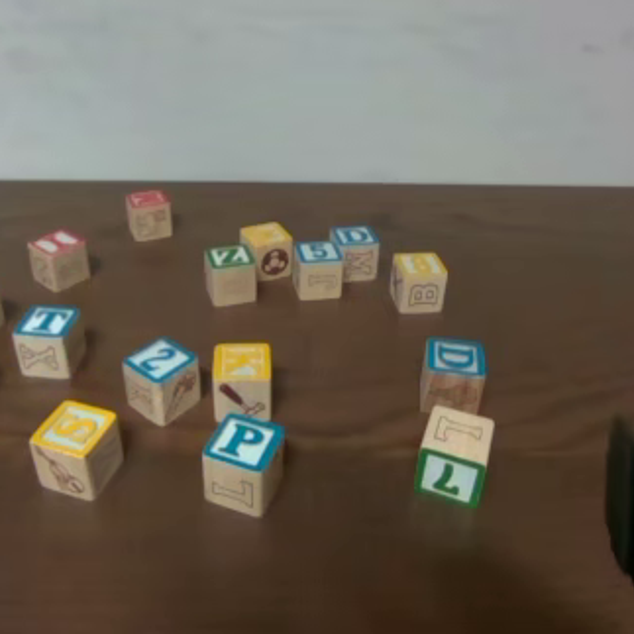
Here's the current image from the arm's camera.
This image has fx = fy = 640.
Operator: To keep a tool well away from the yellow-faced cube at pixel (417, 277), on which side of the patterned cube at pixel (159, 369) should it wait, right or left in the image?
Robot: left
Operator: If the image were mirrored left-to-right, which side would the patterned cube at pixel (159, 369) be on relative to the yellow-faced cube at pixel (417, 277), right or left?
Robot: right
